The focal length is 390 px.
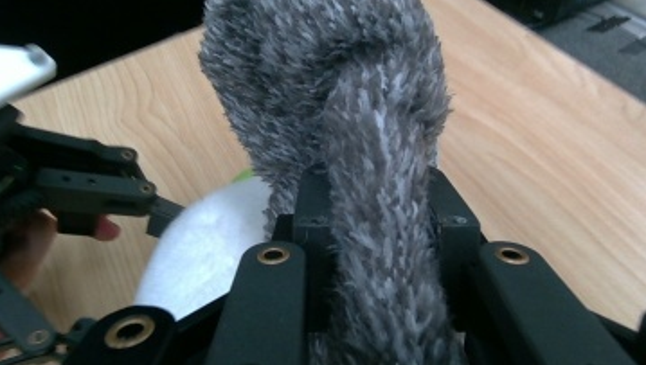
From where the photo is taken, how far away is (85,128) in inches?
13.72

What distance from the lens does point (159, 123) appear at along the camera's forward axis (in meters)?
0.345

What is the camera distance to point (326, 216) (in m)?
0.080

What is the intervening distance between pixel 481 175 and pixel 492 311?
24.4cm

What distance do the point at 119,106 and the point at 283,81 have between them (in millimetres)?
318

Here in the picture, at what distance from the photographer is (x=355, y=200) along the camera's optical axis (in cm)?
7.8

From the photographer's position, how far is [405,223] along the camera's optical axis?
2.93 inches

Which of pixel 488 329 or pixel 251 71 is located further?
pixel 251 71

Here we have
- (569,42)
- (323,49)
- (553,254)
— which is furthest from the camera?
(569,42)

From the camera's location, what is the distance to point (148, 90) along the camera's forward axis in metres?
0.369

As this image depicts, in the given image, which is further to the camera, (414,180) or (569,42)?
(569,42)

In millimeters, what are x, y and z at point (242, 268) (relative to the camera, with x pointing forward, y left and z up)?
(68, 14, -15)

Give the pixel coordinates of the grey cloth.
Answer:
[335,90]

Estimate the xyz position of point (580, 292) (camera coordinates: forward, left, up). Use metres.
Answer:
(0.236, -0.159, -0.068)

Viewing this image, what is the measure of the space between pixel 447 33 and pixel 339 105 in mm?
348

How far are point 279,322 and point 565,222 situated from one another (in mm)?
268

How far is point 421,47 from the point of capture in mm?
85

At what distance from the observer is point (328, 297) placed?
0.256 ft
